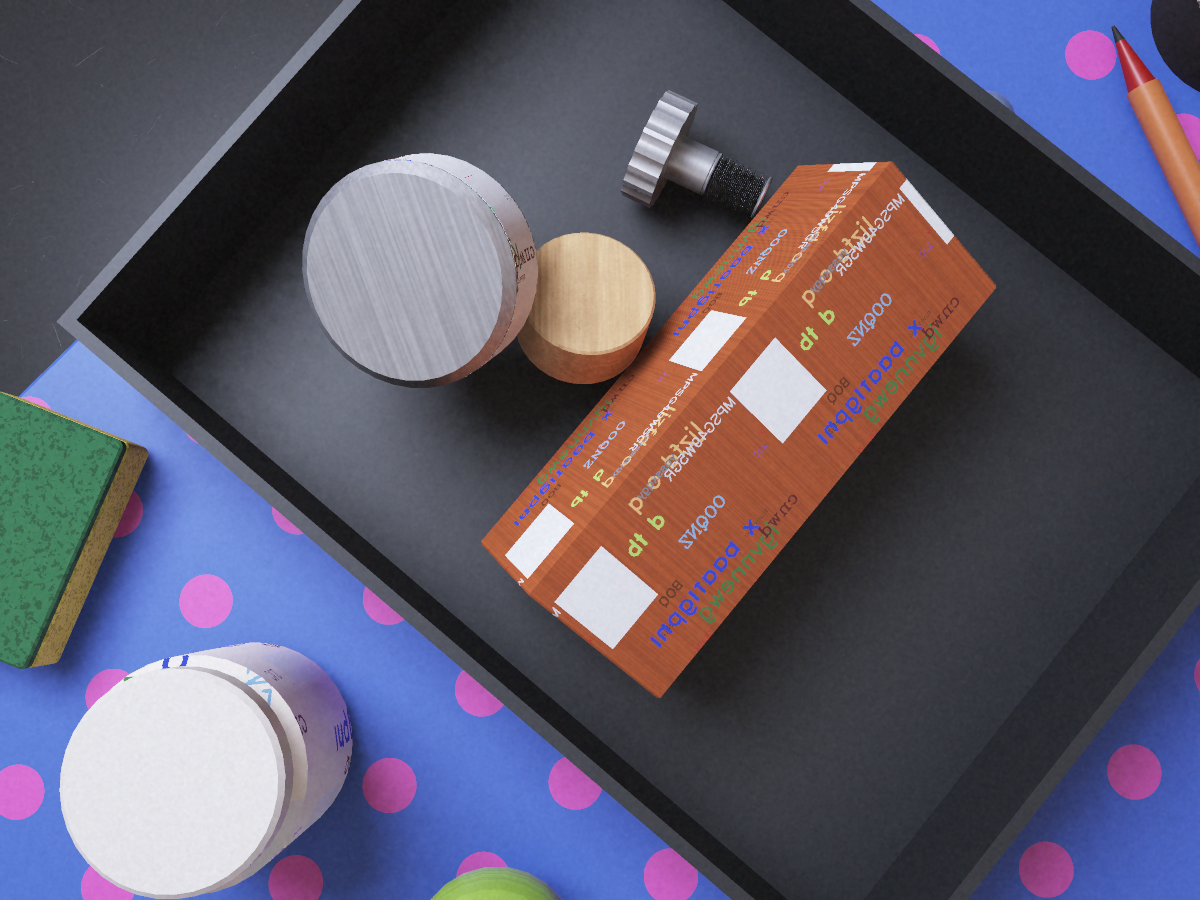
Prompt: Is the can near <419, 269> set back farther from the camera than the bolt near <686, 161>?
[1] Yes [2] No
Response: 2

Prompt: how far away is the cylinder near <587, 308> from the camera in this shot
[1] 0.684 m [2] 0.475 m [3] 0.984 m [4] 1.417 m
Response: 2

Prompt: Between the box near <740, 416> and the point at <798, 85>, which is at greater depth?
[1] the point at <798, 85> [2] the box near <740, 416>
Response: 1

